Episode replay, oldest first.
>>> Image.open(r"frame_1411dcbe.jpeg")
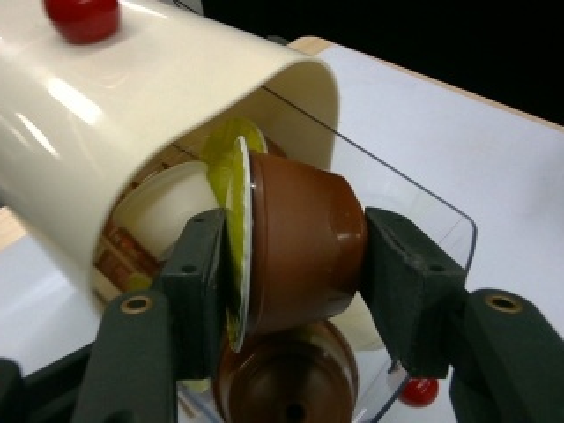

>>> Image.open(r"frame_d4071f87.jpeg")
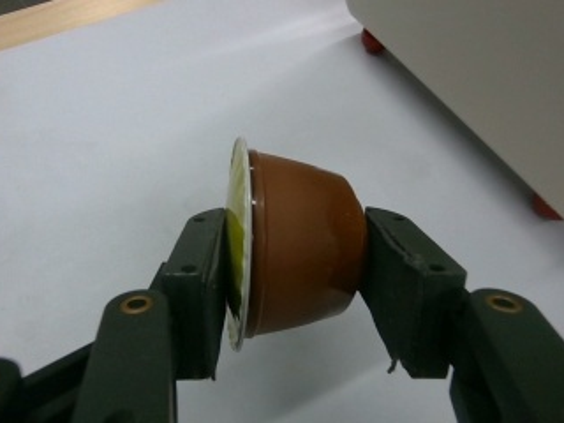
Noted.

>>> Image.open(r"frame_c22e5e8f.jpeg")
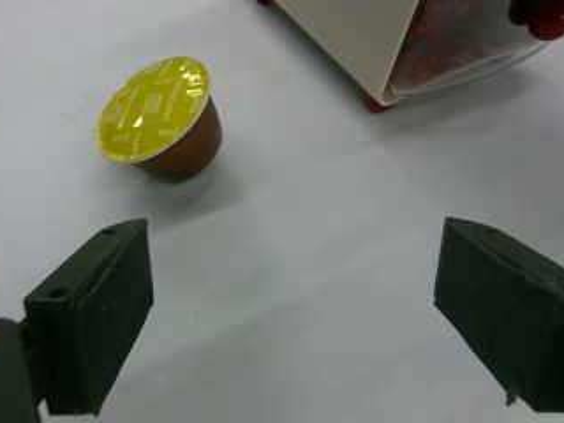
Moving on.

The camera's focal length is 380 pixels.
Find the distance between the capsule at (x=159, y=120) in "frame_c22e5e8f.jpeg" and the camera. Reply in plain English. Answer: The capsule at (x=159, y=120) in "frame_c22e5e8f.jpeg" appears at a camera distance of 14.1 cm.
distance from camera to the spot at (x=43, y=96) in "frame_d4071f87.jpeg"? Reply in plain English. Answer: The camera's distance to the spot at (x=43, y=96) in "frame_d4071f87.jpeg" comes out to 20.7 cm.
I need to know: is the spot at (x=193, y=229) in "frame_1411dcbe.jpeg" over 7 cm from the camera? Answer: yes
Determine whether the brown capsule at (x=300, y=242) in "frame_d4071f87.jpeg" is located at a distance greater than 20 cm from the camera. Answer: no
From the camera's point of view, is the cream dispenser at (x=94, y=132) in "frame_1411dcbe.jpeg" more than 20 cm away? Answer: no
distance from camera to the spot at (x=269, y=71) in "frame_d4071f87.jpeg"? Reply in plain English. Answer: The range from the camera to the spot at (x=269, y=71) in "frame_d4071f87.jpeg" is 21.8 cm.
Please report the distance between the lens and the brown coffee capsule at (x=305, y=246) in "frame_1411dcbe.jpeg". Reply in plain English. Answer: The z-distance from the camera to the brown coffee capsule at (x=305, y=246) in "frame_1411dcbe.jpeg" is 8.6 cm.
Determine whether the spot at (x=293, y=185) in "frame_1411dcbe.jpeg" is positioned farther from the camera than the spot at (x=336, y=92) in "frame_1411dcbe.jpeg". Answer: no
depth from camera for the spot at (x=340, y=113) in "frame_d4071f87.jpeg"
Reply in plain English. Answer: The scene depth at the spot at (x=340, y=113) in "frame_d4071f87.jpeg" is 20.2 cm.
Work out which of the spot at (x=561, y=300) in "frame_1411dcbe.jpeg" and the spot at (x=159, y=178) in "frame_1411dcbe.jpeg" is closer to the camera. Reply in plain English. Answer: Between the spot at (x=159, y=178) in "frame_1411dcbe.jpeg" and the spot at (x=561, y=300) in "frame_1411dcbe.jpeg", the nearer to the camera turns out to be the spot at (x=159, y=178) in "frame_1411dcbe.jpeg".
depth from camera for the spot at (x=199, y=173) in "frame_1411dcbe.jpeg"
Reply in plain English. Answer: The spot at (x=199, y=173) in "frame_1411dcbe.jpeg" sits 18.3 cm from the camera.
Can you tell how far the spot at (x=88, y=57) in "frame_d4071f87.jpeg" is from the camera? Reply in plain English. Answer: Measured from the camera, the spot at (x=88, y=57) in "frame_d4071f87.jpeg" is 22.3 cm away.
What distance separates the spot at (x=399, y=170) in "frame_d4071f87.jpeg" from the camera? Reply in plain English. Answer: The range from the camera to the spot at (x=399, y=170) in "frame_d4071f87.jpeg" is 18.4 cm.
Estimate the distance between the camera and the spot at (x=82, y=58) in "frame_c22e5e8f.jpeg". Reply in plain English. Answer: The camera's distance to the spot at (x=82, y=58) in "frame_c22e5e8f.jpeg" comes out to 21.9 cm.
